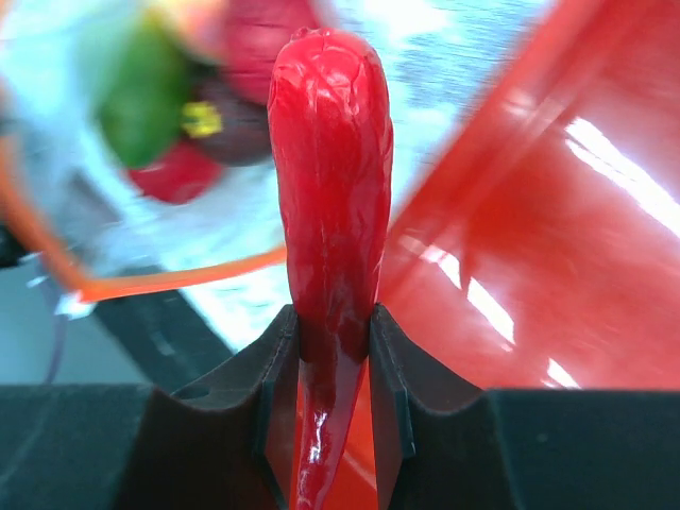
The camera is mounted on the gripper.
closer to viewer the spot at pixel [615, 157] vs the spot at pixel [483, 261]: the spot at pixel [615, 157]
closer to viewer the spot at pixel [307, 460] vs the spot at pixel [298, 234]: the spot at pixel [298, 234]
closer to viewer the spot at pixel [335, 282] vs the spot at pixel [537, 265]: the spot at pixel [335, 282]
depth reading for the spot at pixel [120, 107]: 0.225 m
